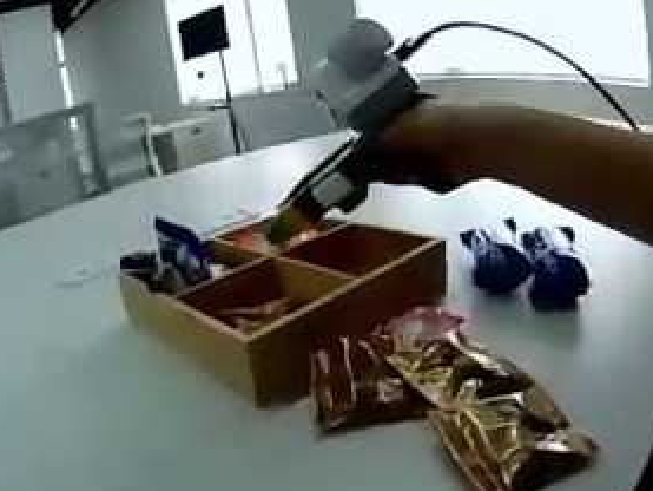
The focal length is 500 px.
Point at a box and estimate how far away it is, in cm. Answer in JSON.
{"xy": [359, 296], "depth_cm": 33.4}
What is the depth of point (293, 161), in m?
1.093
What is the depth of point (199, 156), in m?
3.511
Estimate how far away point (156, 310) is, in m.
0.380
